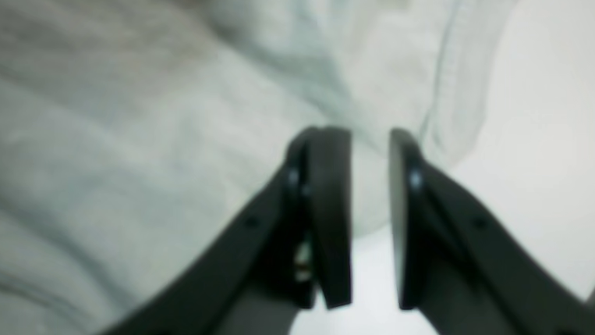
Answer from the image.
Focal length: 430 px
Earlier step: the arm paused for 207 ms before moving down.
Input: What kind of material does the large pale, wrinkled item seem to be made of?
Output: fabric
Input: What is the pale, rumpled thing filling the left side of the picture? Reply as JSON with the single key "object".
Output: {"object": "piece of cloth"}
Input: How far from the camera would you say the spot at <424, 172> is?
Output: 0.094 meters
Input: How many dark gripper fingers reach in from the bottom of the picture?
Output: two
Input: Which is further into the scene, the spot at <452, 108> or the white desk @ <554, 167>?
Output: the white desk @ <554, 167>
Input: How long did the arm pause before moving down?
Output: 207 ms
